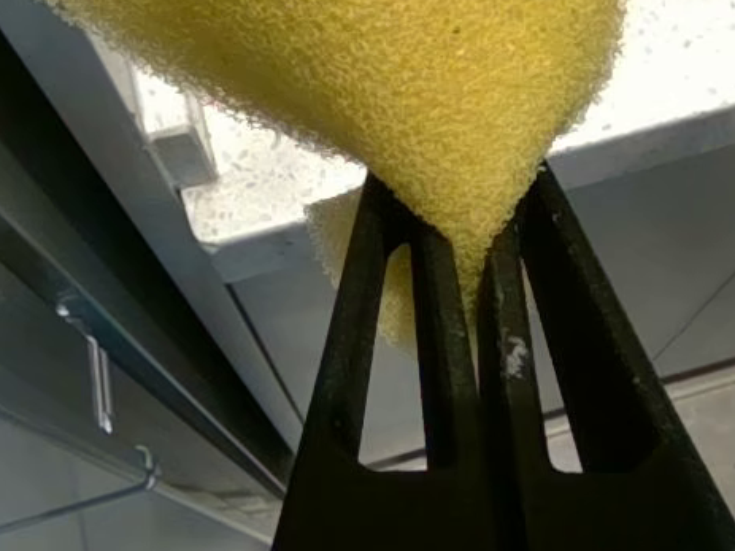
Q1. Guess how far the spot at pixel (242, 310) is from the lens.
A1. Around 43.5 centimetres.

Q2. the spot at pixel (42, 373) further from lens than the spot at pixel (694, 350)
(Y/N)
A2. N.

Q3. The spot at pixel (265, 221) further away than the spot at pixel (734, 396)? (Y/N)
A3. N.

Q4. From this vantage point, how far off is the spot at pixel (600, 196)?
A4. Around 46.1 centimetres.

